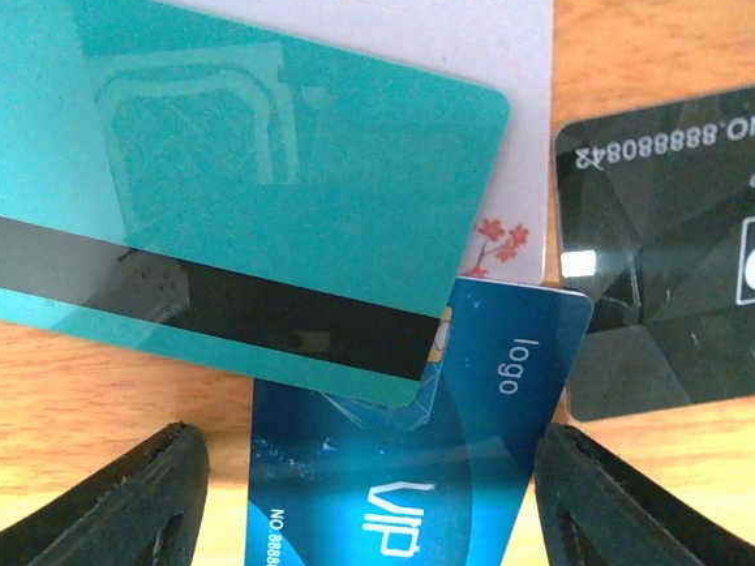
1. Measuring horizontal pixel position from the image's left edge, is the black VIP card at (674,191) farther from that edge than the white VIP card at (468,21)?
Yes
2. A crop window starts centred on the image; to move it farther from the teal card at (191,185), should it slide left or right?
Right
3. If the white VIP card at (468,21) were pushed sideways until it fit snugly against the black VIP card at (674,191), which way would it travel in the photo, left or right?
Right
